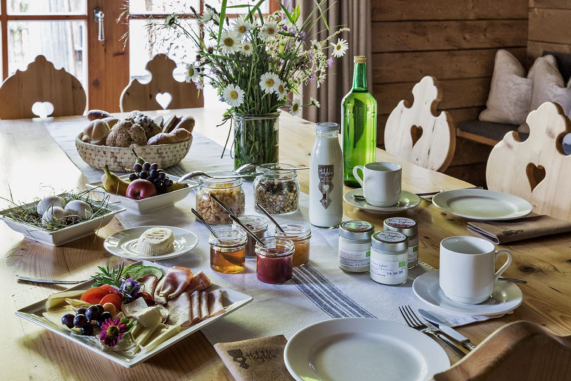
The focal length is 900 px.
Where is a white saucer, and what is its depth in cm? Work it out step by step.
Position in the image: (485, 309)
Edges: (412, 289), (521, 303)
Apparent span = √((521 - 412)² + (303 - 289)²) = 110 px
True span ≈ 16.8 cm
Distance from the camera = focal length · true span / apparent span = 900 · 16.8 / 110 = 137.5 cm
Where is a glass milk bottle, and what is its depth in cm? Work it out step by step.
Position in the image: (326, 178)
Edges: (325, 227), (326, 121)
Apparent span = √((326 - 325)² + (227 - 121)²) = 106 px
True span ≈ 19.3 cm
Distance from the camera = focal length · true span / apparent span = 900 · 19.3 / 106 = 163.9 cm
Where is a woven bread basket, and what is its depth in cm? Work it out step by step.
Position in the image: (128, 155)
Edges: (80, 155), (187, 152)
Apparent span = √((187 - 80)² + (155 - 152)²) = 107 px
True span ≈ 24.6 cm
Distance from the camera = focal length · true span / apparent span = 900 · 24.6 / 107 = 206.9 cm
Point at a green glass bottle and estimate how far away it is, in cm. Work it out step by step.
Position in the image: (358, 124)
Edges: (355, 186), (362, 55)
Apparent span = √((362 - 355)² + (186 - 55)²) = 131 px
True span ≈ 27.9 cm
Distance from the camera = focal length · true span / apparent span = 900 · 27.9 / 131 = 191.7 cm
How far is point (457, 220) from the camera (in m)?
1.76
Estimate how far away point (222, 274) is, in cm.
151.0
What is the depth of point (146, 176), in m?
1.83
